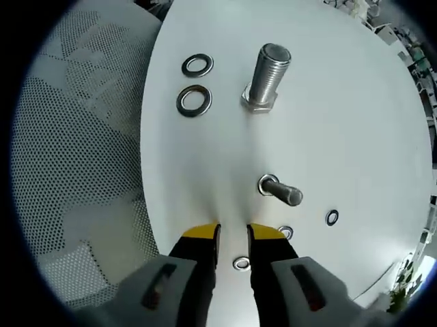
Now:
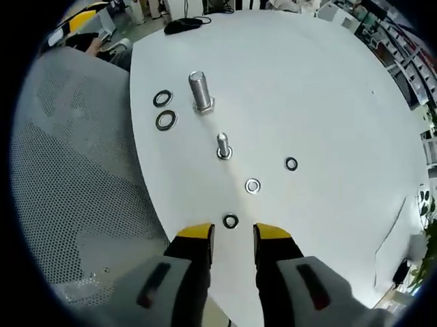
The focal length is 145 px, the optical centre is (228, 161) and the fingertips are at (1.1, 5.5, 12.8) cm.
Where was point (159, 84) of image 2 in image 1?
[197, 45]
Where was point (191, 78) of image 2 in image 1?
[266, 53]
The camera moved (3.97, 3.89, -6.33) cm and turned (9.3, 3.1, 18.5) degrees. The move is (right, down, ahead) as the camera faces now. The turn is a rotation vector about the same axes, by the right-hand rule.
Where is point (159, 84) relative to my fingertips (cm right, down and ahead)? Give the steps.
Match in image 1: (197, 45)
Lens distortion: too large to triangulate
Estimated depth ≈ 21.6 cm
Right of the camera ≈ -12.9 cm
Down from the camera ≈ -14.4 cm
Offset = (right, down, depth) − fingertips = (-12.9, -14.4, 21.6) − (1.1, 5.5, 12.8) = (-14.0, -19.9, 8.8) cm
Between the fingers? no
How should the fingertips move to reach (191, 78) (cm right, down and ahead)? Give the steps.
Match in image 1: (266, 53)
Lens distortion: too large to triangulate
Estimated depth ≈ 13.6 cm
Right of the camera ≈ -4.1 cm
Down from the camera ≈ -9.3 cm
Offset = (right, down, depth) − fingertips = (-4.1, -9.3, 13.6) − (1.1, 5.5, 12.8) = (-5.2, -14.8, 0.8) cm
Between the fingers? no
